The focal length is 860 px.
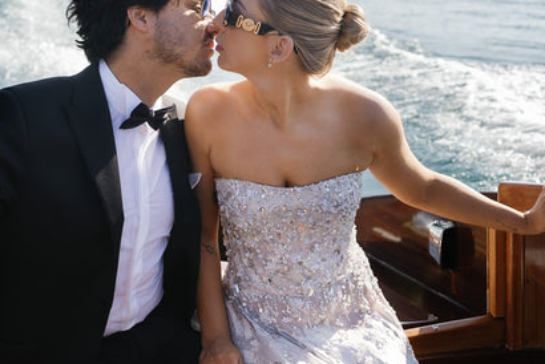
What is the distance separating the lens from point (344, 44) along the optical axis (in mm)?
2317

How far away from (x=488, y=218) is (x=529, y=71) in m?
7.81

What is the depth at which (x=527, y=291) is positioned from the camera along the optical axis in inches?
92.2

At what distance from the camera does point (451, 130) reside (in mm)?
6958

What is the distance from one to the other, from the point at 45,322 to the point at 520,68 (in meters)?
8.63

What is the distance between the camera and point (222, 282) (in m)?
2.39

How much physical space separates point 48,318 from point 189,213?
0.42 metres

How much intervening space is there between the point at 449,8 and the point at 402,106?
7.56 m

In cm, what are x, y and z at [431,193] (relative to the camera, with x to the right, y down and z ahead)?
(43, 3, 233)

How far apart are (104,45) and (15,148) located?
1.39ft

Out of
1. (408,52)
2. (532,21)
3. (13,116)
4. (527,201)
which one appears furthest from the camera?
(532,21)

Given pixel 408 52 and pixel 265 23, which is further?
pixel 408 52

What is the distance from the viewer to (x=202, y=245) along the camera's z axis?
226cm

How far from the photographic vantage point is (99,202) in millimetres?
1926

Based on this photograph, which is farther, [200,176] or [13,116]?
[200,176]

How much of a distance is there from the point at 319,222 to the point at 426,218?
1.24 m

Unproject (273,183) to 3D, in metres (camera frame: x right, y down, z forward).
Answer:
(0.00, 0.00, 2.28)

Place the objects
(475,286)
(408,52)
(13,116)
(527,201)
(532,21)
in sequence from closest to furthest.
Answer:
(13,116) < (527,201) < (475,286) < (408,52) < (532,21)

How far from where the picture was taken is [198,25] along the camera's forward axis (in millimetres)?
2211

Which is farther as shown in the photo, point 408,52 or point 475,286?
point 408,52

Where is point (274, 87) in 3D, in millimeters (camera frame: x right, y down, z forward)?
(5, -255, 2283)

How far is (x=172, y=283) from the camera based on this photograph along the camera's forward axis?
2.16 metres

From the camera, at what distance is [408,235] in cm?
351
